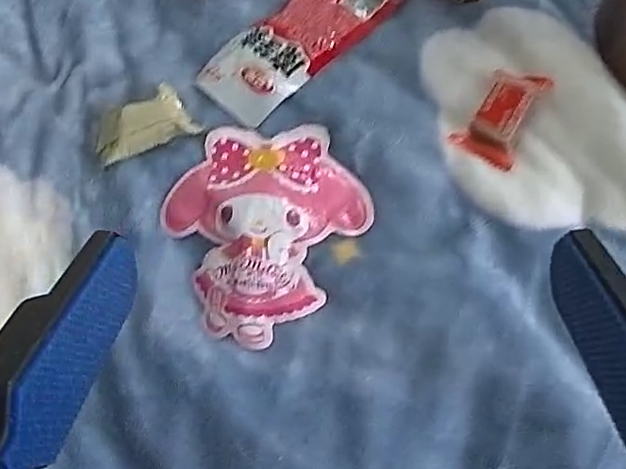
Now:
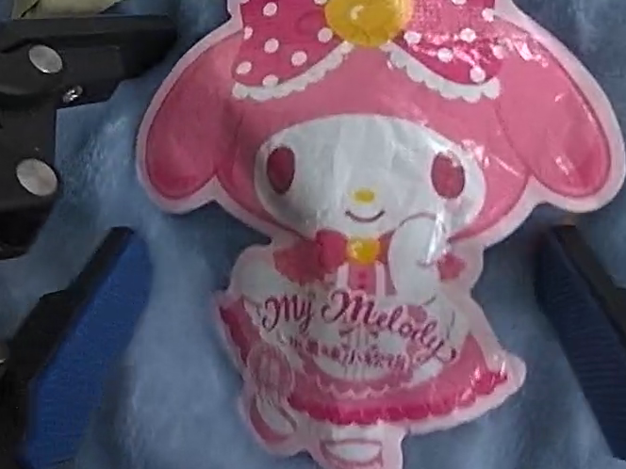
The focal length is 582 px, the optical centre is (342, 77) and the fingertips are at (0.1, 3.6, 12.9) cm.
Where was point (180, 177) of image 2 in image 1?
[182, 221]
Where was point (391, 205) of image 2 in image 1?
[269, 226]
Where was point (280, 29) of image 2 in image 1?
[228, 163]
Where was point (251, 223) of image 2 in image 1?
[212, 239]
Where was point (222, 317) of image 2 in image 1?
[196, 280]
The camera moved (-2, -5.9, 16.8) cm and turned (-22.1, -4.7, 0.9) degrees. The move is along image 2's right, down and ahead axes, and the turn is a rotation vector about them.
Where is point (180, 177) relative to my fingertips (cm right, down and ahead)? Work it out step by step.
Same point in image 1: (182, 221)
Lens distortion: small
With the camera's turn undone = (182, 221) rotated by (22.1, 4.7, -0.9) degrees = (236, -6)
Parallax in y = -6 - 177 = -183 px
Pixels from centre = -6 - 77 = -83 px
Depth = (focal length × move down - pixels from centre × move ahead) / parallax = (582 × (-5.9) - (-83) × 16.8) / (-183) = (-3433.8 - (-1394.4)) / (-183) = -2039.4 / (-183) = 11.1 cm
Right of the camera = (x - centre x) × depth / focal length = (180 - 342) × 11.1 / 582 = -3.1 cm
Down from the camera = (y - centre y) × depth / focal length = (177 - 77) × 11.1 / 582 = 1.9 cm
Offset = (right, down, depth) - fingertips = (-3.1, 1.9, 11.1) - (0.1, 3.6, 12.9) = (-3.2, -1.7, -1.8) cm
Between the fingers? no
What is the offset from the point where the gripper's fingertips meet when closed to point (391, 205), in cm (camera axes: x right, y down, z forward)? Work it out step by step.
Same point in image 1: (269, 226)
Lens distortion: small
With the camera's turn undone = (269, 226) rotated by (22.1, 4.7, -0.9) degrees = (319, -2)
Parallax in y = -2 - 205 = -207 px
Pixels from centre = -2 - 77 = -79 px
Depth = (focal length × move down - pixels from centre × move ahead) / parallax = (582 × (-5.9) - (-79) × 16.8) / (-207) = (-3433.8 - (-1327.2)) / (-207) = -2106.6 / (-207) = 10.2 cm
Right of the camera = (x - centre x) × depth / focal length = (391 - 342) × 10.2 / 582 = 0.9 cm
Down from the camera = (y - centre y) × depth / focal length = (205 - 77) × 10.2 / 582 = 2.2 cm
Offset = (right, down, depth) - fingertips = (0.9, 2.2, 10.2) - (0.1, 3.6, 12.9) = (0.8, -1.4, -2.7) cm
Between the fingers? no
